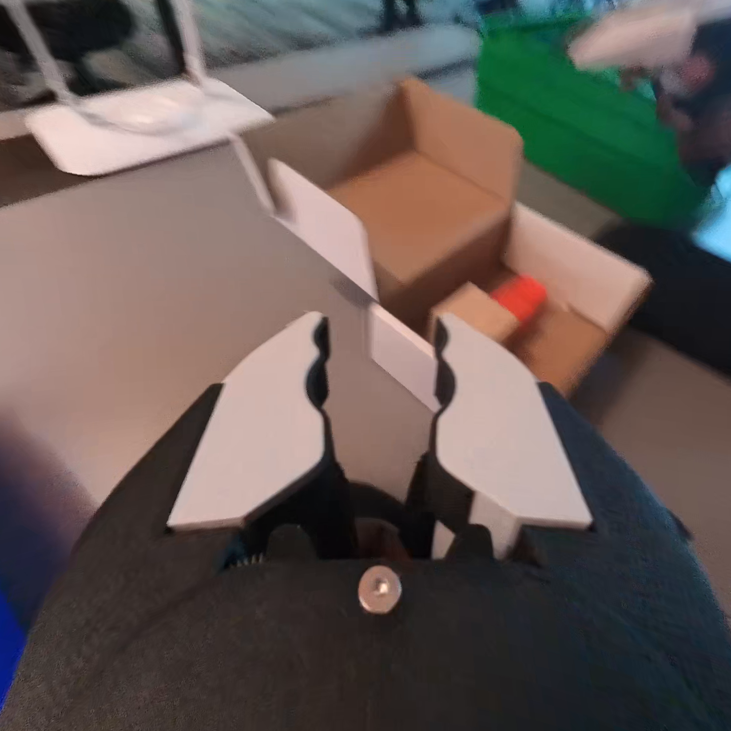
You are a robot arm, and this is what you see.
Judging by eye, the surface at (559, 178) is 381 mm from the camera.
The distance from the camera to the surface at (235, 80) is 488 mm.
In the depth comparison of the surface at (25, 281) and the surface at (359, 391), the closer one is the surface at (359, 391).
The red cube seen at (520, 297) is at a depth of 248 mm.
The distance from the camera to the surface at (395, 308) comes out to 223 mm.
The actual distance between the surface at (559, 178) and the red cube seen at (520, 297) is close to 238 mm.
